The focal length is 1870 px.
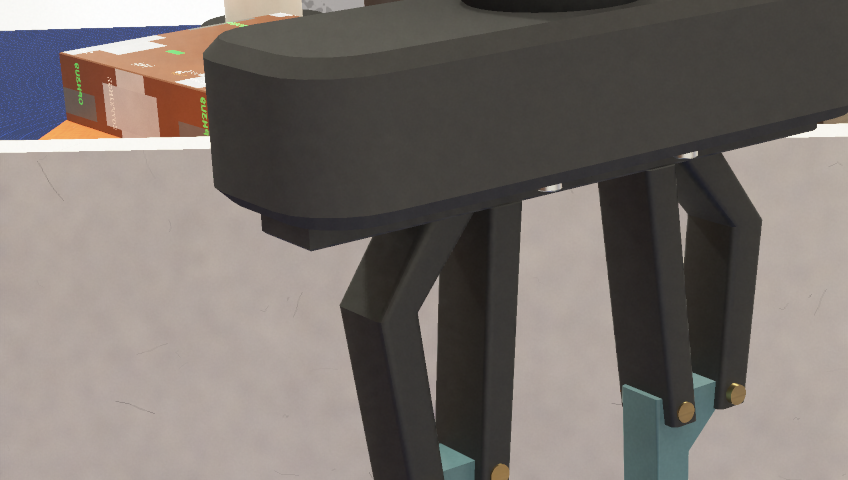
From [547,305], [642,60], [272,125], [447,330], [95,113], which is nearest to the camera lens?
[272,125]

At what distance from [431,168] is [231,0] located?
4.001ft

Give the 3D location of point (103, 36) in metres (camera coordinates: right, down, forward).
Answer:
(-1.031, -0.655, 6.023)

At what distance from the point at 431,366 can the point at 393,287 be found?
1.298 ft

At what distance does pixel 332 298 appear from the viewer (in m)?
0.738

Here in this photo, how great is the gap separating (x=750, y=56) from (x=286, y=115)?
99 millimetres

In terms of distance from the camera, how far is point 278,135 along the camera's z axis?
319 millimetres

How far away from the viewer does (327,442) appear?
75.7 centimetres

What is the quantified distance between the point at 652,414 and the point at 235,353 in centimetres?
37.7

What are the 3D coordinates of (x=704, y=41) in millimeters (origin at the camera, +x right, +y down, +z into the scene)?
(53, -38, 355)

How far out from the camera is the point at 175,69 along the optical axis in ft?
4.213

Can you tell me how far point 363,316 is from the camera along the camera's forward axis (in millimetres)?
350

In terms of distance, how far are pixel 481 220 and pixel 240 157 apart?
0.051 meters

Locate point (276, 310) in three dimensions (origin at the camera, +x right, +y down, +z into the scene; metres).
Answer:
(-0.059, 0.028, 0.743)

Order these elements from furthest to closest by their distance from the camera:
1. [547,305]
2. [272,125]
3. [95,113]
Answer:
[95,113]
[547,305]
[272,125]

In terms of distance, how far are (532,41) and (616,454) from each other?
1.405ft

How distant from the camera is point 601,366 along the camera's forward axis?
0.729 metres

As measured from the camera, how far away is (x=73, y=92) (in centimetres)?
136.7

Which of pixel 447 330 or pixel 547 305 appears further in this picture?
pixel 547 305

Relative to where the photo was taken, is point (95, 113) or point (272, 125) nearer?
point (272, 125)

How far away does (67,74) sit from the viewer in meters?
1.368

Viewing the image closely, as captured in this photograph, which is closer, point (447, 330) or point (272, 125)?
point (272, 125)

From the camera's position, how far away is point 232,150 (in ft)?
1.092
